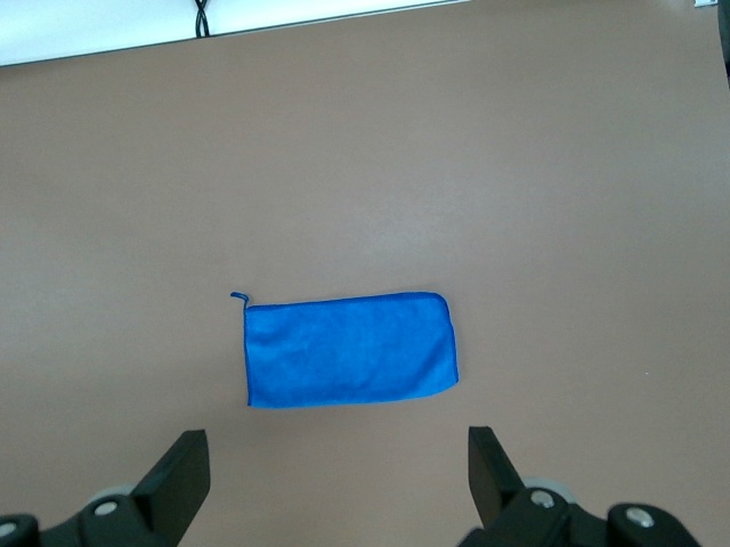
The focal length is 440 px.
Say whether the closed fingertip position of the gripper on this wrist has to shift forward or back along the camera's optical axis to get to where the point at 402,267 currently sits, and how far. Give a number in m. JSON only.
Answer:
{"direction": "forward", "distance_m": 0.466}

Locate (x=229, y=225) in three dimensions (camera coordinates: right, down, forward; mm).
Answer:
(-195, -71, 623)

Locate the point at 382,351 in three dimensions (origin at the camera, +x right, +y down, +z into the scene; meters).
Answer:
(0.021, 0.108, 0.627)

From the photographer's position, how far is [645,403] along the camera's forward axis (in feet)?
2.082

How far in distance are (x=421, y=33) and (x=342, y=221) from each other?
0.966 ft

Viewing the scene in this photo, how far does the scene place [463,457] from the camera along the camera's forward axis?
62.8 cm

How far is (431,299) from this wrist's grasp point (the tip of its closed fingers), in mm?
473

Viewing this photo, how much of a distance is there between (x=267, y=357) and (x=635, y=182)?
58.8cm

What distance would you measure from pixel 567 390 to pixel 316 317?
376 mm

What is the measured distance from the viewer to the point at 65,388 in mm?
616

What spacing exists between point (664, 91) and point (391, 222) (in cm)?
44.4

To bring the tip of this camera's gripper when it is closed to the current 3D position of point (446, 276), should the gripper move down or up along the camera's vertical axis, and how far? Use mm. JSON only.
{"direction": "up", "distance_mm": 58}

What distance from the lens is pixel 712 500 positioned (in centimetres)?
63.5

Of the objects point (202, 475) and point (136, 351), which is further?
point (136, 351)

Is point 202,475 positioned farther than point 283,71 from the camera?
No

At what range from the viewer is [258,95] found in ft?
2.050

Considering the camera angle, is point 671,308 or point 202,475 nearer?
point 202,475

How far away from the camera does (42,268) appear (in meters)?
0.616

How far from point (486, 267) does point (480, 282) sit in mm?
23

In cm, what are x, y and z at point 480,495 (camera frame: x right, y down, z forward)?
(3.4, 6.6, 13.2)

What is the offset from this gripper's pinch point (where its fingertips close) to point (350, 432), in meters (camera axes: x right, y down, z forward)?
(-0.013, 0.164, 0.462)

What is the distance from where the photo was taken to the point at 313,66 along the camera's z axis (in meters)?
0.627

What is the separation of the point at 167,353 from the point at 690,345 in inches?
29.70

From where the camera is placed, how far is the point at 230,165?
2.045 feet

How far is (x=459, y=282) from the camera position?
63.0 centimetres
